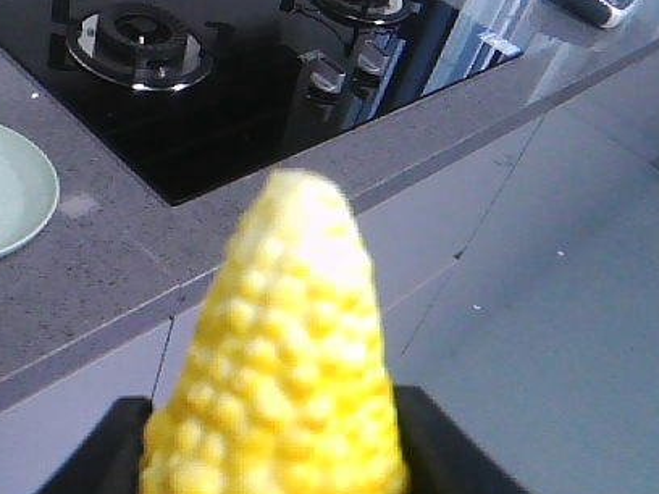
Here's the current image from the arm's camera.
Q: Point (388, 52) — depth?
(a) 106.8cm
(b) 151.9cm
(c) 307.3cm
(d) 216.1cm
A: a
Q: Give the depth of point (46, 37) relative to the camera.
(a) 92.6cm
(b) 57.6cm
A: a
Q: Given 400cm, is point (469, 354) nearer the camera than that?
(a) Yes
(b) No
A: a
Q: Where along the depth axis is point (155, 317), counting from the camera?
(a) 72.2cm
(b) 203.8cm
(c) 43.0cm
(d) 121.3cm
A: a
